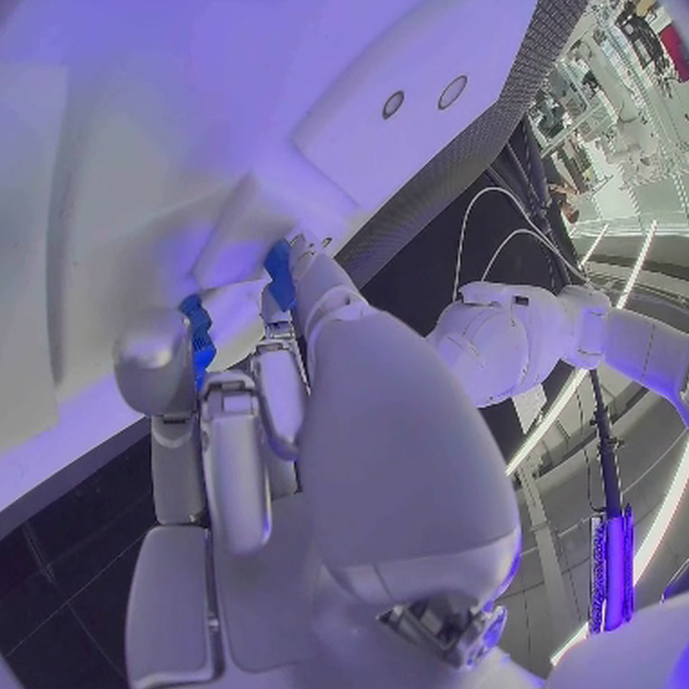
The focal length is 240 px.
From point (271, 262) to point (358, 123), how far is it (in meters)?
0.072

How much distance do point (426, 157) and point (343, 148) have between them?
125mm

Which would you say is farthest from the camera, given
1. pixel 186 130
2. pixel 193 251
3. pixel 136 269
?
pixel 193 251

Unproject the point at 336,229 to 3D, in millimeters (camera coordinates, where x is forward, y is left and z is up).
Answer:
(173, 6, 68)

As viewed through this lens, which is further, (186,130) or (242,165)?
(242,165)

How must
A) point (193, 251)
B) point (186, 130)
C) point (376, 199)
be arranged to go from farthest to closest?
point (376, 199) → point (193, 251) → point (186, 130)

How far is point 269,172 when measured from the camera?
86 millimetres

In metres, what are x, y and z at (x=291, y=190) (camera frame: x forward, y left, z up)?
(0.103, 0.025, 0.058)

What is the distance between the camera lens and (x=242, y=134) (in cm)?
6.3

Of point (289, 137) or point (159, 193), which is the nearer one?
point (159, 193)

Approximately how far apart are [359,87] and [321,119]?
18mm

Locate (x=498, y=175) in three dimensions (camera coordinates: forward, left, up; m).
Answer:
(0.538, -0.433, 0.377)

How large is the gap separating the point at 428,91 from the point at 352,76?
0.171ft

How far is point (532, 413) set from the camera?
1.021 metres

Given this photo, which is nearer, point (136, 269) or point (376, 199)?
point (136, 269)

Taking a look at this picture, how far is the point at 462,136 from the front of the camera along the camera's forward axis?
0.628 feet

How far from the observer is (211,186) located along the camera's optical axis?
0.071 meters

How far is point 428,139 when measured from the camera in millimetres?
147

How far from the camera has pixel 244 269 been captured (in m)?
0.121

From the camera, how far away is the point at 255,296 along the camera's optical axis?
186 millimetres

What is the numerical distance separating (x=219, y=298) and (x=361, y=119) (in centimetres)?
11.6

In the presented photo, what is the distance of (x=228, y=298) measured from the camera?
0.150m

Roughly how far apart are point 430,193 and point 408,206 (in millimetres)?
56
